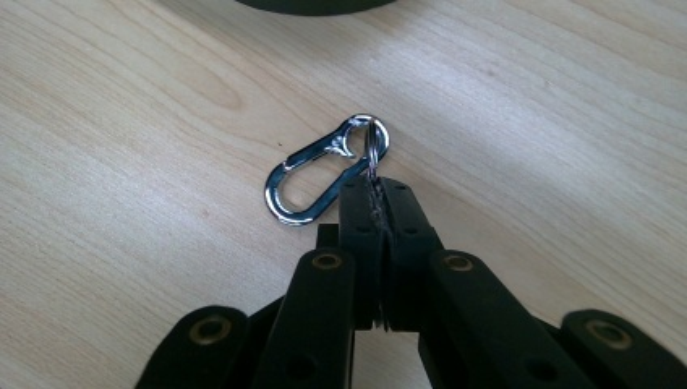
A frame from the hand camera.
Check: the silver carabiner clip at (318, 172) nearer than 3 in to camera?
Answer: No.
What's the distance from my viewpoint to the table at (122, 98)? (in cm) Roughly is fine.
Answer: 13 cm.
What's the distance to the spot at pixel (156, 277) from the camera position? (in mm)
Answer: 127 mm.
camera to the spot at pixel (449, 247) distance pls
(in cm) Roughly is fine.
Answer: 13 cm.
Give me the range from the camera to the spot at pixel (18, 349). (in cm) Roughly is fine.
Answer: 13 cm.
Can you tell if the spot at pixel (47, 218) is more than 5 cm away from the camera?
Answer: Yes.
